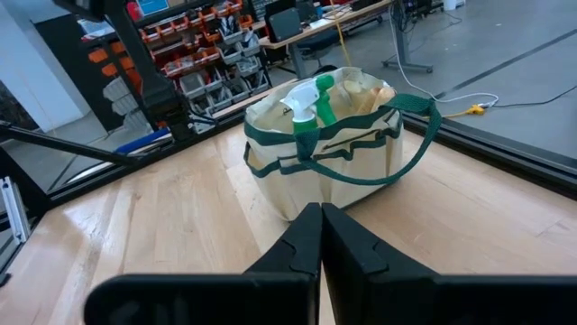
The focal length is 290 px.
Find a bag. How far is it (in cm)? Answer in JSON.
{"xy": [353, 154], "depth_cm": 31.4}
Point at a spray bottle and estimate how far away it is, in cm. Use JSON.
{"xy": [307, 98], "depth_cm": 32.9}
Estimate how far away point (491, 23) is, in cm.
347.5
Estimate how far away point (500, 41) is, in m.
2.96
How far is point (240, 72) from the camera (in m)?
2.28
